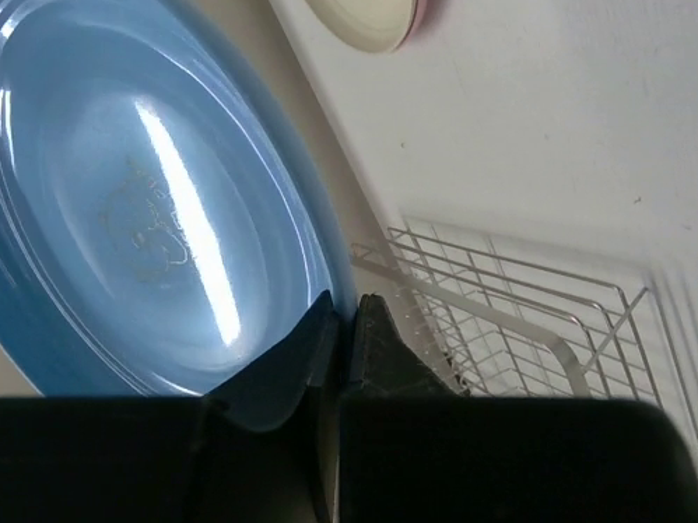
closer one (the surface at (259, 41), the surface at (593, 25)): The surface at (593, 25)
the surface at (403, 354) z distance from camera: 9.7 cm
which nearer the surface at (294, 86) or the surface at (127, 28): The surface at (127, 28)
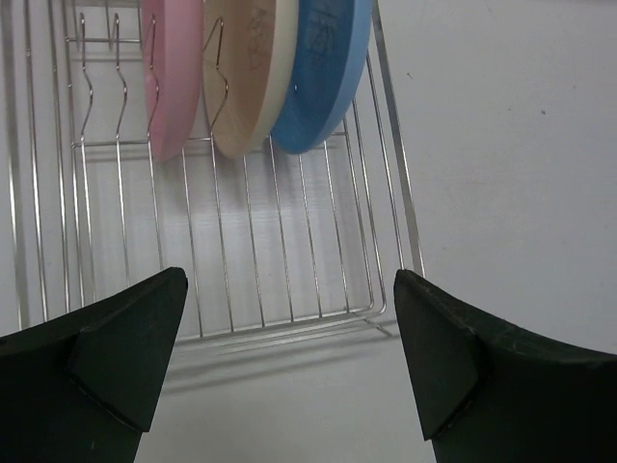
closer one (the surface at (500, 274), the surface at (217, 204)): The surface at (217, 204)
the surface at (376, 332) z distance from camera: 42.4 cm
